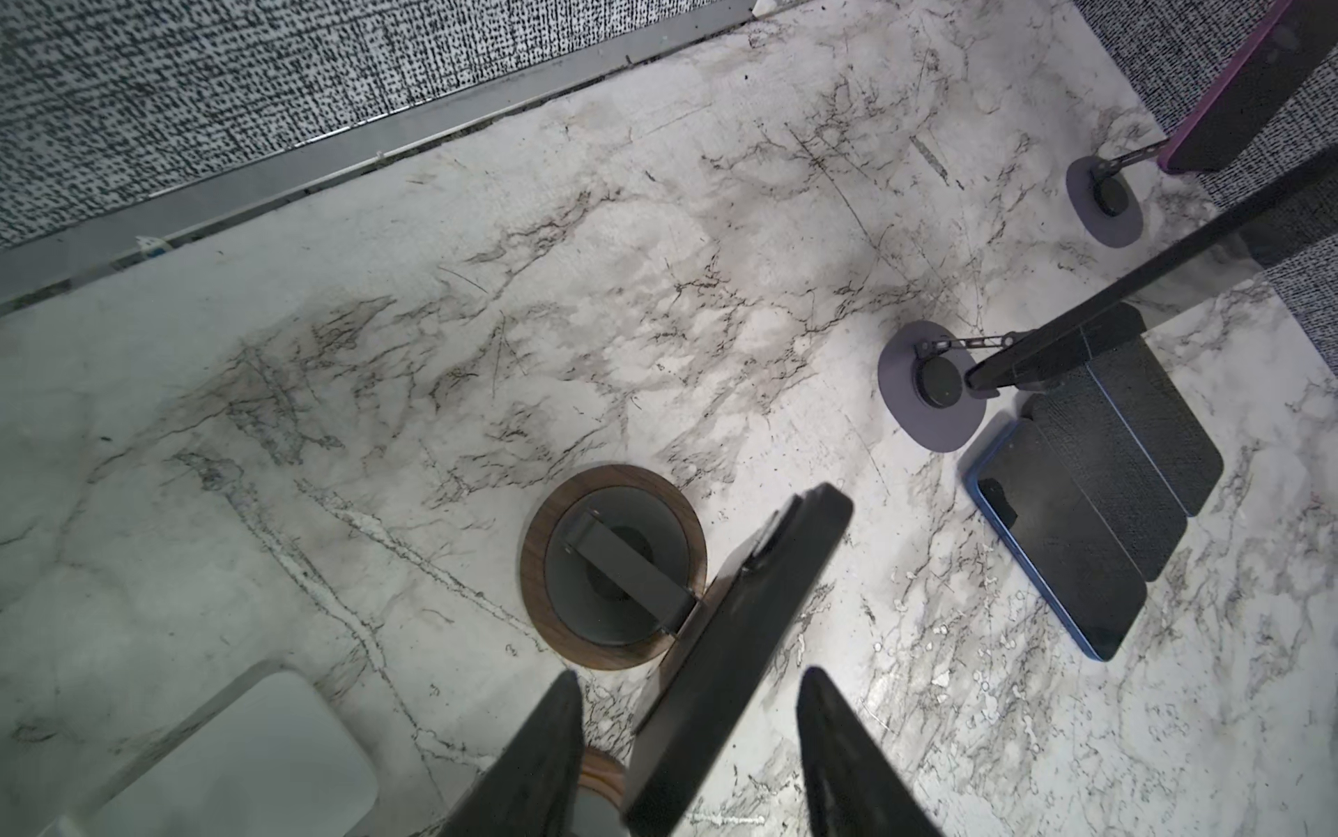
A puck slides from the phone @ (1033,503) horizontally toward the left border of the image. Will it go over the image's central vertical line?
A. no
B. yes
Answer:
B
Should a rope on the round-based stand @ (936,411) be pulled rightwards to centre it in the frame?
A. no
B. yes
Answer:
A
